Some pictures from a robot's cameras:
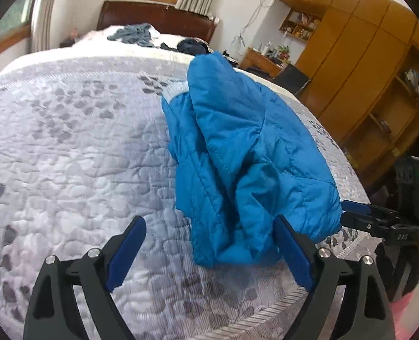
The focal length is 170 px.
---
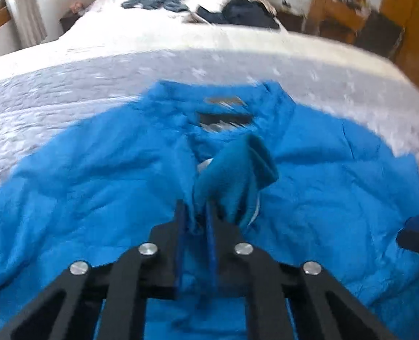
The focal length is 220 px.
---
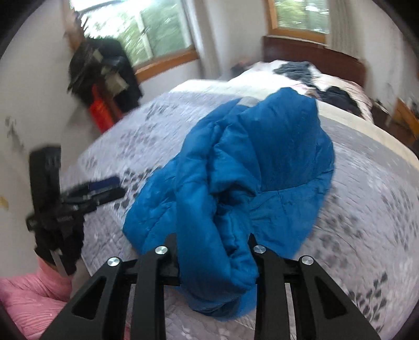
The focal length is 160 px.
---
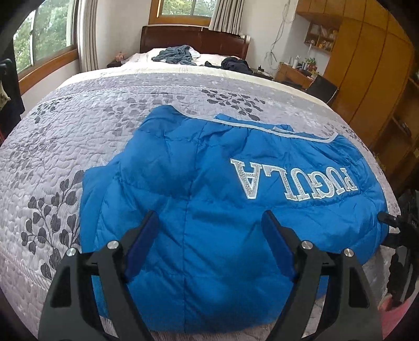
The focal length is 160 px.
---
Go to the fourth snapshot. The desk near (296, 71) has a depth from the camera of 190 cm.
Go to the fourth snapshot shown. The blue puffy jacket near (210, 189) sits 14 cm from the camera.
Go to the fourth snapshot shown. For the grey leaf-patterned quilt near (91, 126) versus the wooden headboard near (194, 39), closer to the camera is the grey leaf-patterned quilt.
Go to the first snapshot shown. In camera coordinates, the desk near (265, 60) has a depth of 208 cm.
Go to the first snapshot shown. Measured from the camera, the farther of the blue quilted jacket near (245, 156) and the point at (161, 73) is the point at (161, 73).
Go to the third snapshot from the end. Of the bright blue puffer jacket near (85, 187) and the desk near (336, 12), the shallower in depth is the bright blue puffer jacket.
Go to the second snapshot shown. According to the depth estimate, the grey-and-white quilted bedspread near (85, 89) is 30 cm from the camera.
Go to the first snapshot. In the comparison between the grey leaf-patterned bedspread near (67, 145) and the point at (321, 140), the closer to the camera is the grey leaf-patterned bedspread near (67, 145).
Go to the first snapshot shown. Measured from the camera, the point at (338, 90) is 118 cm away.
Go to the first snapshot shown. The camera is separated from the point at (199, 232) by 15 cm.
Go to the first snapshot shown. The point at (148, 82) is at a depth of 33 cm.
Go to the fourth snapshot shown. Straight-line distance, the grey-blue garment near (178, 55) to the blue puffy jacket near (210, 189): 229 cm.
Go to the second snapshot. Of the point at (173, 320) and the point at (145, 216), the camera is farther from the point at (145, 216).
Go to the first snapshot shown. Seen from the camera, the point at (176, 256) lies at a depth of 15 cm.
